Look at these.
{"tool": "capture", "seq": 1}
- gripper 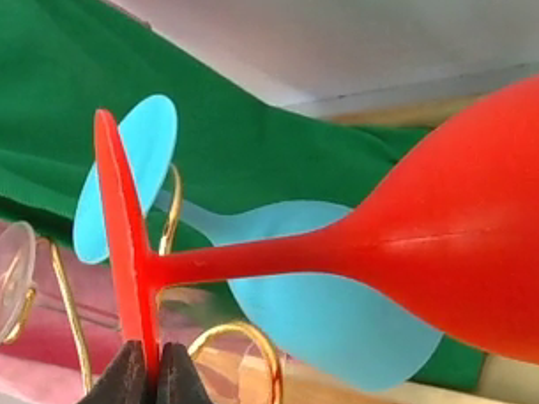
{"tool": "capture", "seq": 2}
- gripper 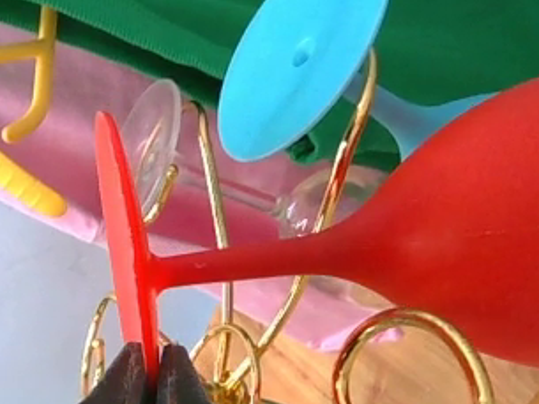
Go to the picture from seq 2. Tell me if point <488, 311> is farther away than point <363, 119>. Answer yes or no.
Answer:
No.
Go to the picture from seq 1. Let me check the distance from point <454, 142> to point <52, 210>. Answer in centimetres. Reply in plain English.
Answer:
The real-world distance between point <454, 142> and point <52, 210> is approximately 22.8 centimeters.
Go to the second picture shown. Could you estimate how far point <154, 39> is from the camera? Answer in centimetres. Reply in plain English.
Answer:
Seen from the camera, point <154, 39> lies at a depth of 27.4 centimeters.
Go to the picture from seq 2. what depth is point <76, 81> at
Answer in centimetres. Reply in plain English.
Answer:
Point <76, 81> has a depth from the camera of 32.6 centimeters.
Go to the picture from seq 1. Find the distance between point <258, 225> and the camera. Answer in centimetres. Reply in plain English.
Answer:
The depth of point <258, 225> is 31.5 centimeters.
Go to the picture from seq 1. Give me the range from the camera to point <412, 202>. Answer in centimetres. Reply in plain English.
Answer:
The distance between the lens and point <412, 202> is 16.0 centimeters.
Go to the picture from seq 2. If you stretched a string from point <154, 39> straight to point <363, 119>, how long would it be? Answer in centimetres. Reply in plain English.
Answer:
In the real scene, point <154, 39> and point <363, 119> are separated by 11.7 centimeters, point to point.
